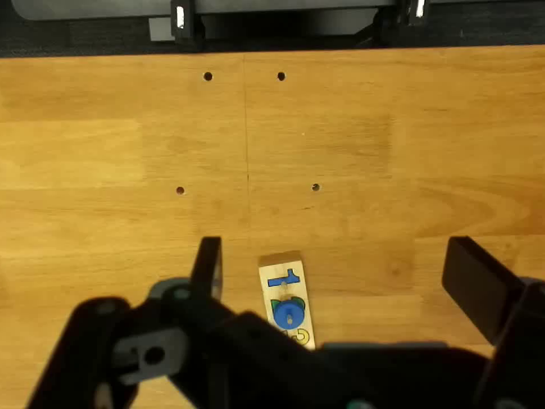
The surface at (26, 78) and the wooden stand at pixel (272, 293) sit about 0.376m from each other.
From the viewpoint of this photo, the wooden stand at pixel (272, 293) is 0.521m away.
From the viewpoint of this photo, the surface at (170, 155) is 0.479m away.
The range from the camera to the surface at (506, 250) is 0.520m.
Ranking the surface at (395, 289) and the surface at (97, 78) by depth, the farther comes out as the surface at (395, 289).
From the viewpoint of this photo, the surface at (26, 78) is 0.454m away.
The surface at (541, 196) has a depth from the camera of 0.504m.
